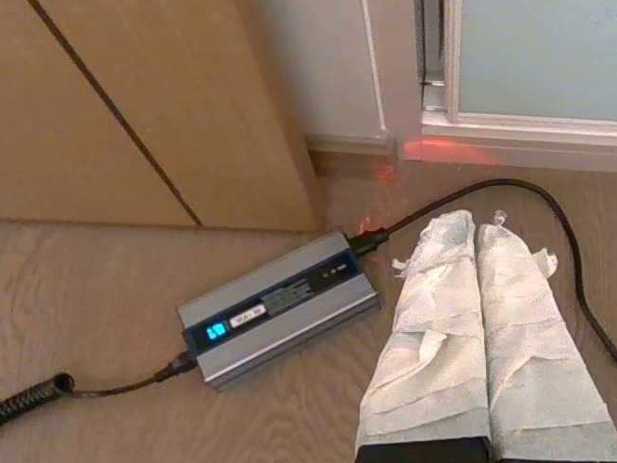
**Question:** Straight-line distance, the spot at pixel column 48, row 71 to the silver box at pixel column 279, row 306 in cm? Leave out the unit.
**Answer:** 34.4

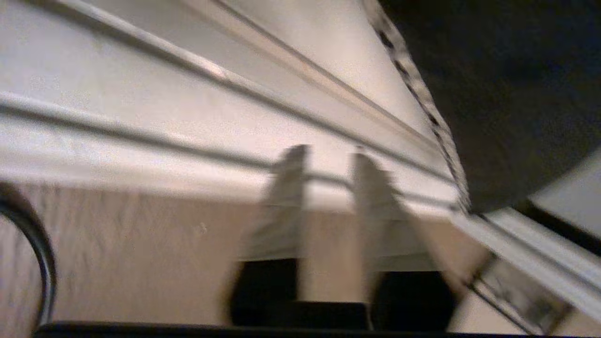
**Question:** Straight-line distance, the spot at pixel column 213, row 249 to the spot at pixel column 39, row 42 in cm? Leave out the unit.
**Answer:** 27.2

